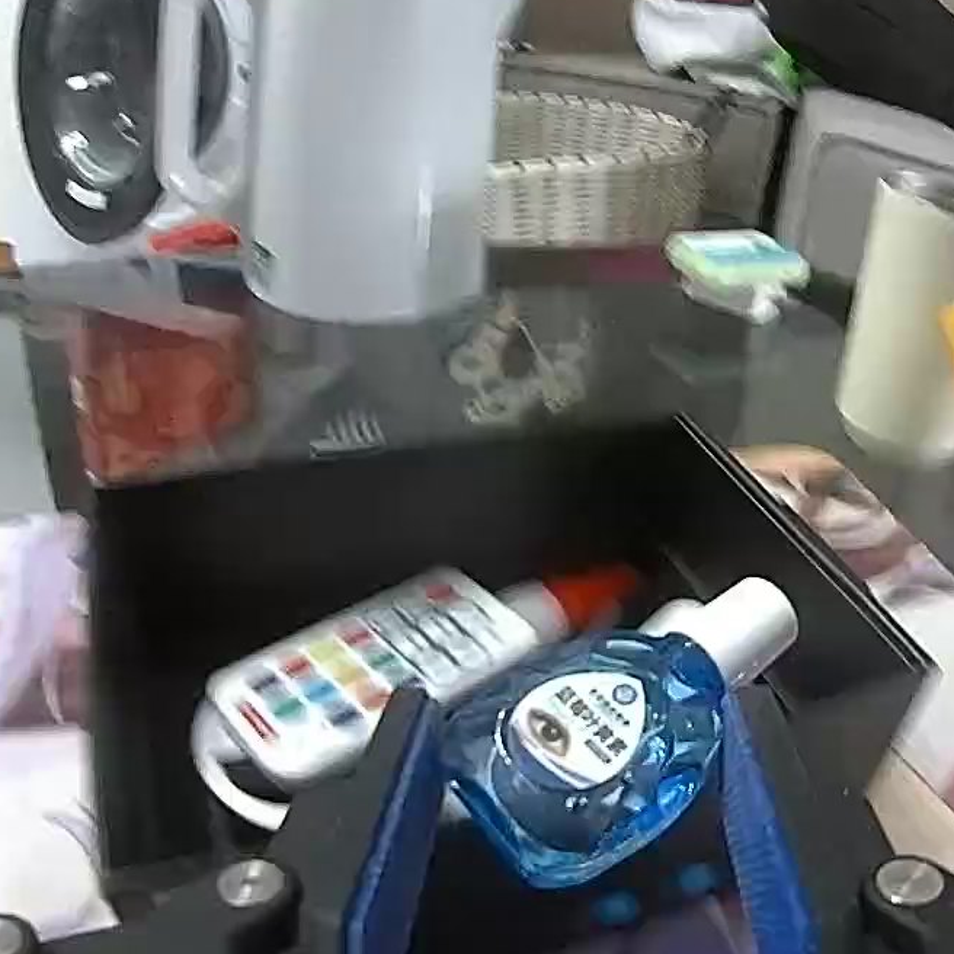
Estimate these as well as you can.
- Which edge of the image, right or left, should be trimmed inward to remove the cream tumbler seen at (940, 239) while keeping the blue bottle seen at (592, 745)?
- Right.
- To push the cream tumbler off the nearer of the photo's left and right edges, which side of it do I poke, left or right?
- Left.
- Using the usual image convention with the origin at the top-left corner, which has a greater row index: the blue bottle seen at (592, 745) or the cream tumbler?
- The blue bottle.
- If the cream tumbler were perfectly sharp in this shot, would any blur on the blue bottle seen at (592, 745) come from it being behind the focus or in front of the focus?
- In front of the focus.
